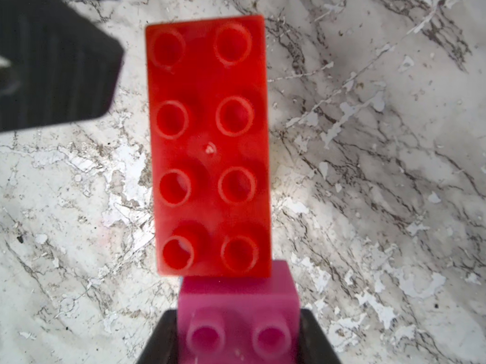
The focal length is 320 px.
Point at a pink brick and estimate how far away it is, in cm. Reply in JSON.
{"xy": [237, 316], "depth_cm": 7.1}
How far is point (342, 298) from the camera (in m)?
0.20
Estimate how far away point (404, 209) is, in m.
0.19
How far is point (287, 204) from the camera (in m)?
0.20
